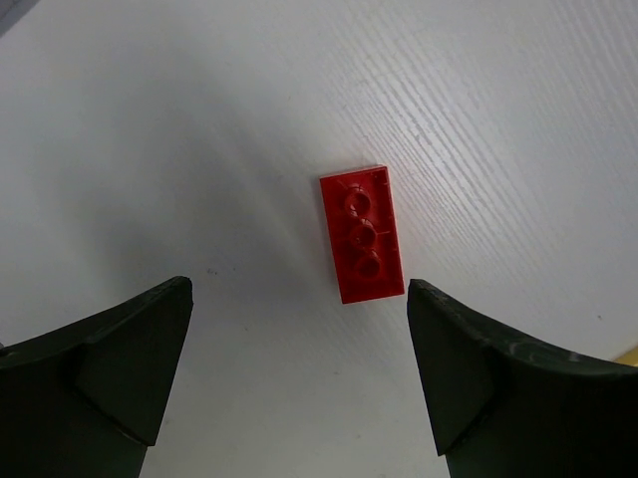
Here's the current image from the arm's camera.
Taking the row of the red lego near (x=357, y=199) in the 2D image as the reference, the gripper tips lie below it.
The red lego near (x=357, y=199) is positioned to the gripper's right.
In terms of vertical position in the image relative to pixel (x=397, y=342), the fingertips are further up.
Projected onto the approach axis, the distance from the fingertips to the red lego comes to 5.4 cm.
